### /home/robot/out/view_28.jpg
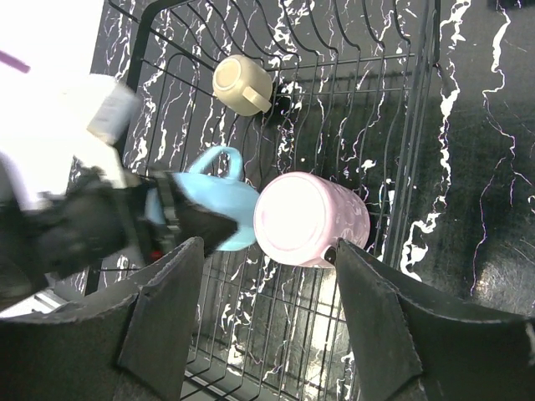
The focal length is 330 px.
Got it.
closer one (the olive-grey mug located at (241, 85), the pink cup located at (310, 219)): pink cup
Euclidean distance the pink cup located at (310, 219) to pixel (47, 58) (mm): 709
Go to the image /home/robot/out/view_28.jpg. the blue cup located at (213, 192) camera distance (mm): 301
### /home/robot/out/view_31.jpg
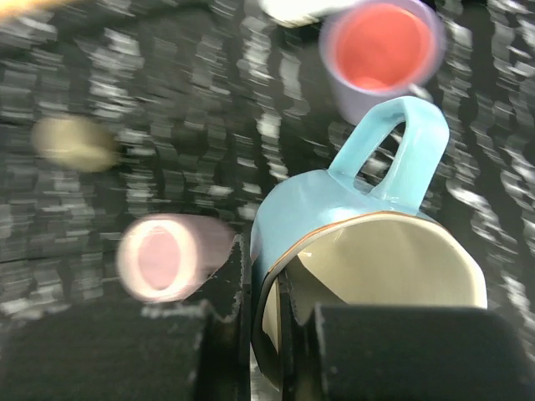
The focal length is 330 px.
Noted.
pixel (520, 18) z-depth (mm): 359
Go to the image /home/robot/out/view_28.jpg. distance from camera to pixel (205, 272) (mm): 473
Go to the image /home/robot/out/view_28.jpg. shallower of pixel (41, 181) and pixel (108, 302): pixel (108, 302)
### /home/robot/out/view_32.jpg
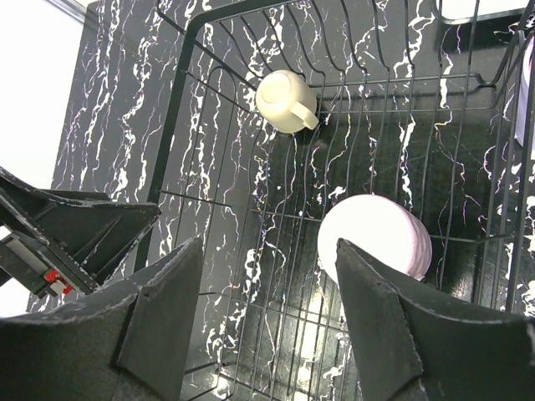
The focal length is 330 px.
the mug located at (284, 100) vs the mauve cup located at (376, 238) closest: mauve cup
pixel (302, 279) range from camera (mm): 406
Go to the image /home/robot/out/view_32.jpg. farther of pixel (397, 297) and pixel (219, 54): pixel (219, 54)
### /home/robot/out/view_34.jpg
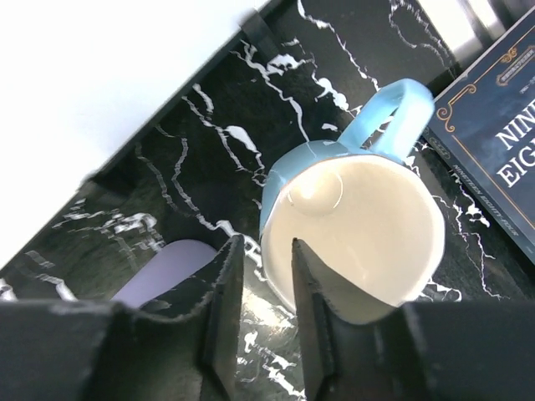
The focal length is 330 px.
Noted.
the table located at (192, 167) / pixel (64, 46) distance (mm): 107
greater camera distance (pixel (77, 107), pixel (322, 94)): pixel (322, 94)
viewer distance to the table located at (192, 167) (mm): 244
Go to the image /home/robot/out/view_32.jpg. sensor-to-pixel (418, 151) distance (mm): 364
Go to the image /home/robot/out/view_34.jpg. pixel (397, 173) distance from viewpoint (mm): 140
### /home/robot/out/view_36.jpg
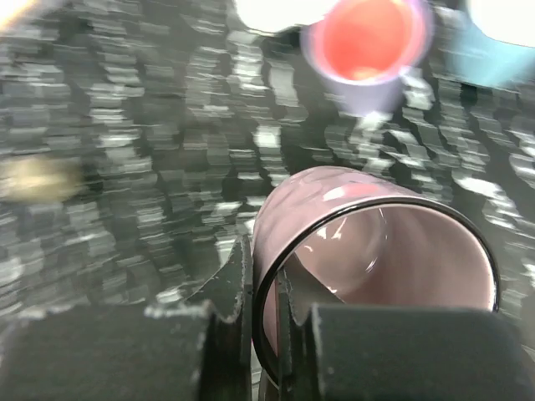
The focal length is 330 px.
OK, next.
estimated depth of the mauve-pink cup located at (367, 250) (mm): 191
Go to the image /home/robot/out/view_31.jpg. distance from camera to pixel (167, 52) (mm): 457
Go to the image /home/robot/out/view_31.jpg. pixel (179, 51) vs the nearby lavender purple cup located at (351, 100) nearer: nearby lavender purple cup located at (351, 100)
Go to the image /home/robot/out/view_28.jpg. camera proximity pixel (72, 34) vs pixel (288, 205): pixel (288, 205)
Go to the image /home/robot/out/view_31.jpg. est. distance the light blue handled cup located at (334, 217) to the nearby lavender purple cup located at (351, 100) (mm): 237
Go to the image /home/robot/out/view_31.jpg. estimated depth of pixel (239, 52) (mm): 432
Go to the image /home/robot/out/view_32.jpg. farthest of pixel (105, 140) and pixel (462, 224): pixel (105, 140)
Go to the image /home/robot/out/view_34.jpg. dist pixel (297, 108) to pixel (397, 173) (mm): 114
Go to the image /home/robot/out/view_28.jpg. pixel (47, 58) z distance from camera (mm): 672
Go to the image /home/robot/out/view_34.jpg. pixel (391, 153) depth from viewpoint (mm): 133
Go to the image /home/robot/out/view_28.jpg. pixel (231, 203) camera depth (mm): 309
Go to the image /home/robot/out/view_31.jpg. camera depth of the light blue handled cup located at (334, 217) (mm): 102
